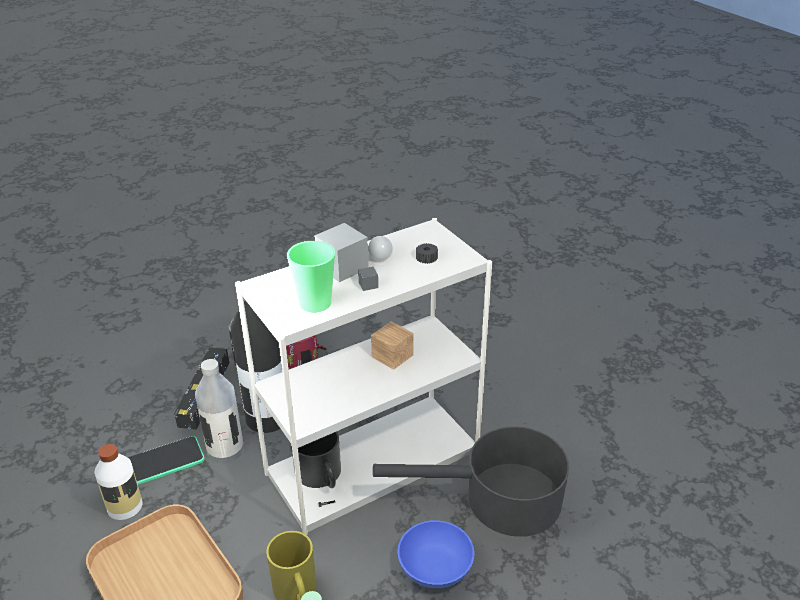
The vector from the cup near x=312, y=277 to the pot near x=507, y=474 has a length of 0.59 m.
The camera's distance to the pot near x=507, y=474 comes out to 1.50 m.
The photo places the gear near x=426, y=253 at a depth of 1.29 m.
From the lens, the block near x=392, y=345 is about 1.38 m away.
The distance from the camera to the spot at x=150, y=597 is 1.30 m.
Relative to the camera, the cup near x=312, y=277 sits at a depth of 1.15 m.
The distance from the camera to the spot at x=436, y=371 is 1.40 m.
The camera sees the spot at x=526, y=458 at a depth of 1.51 m.
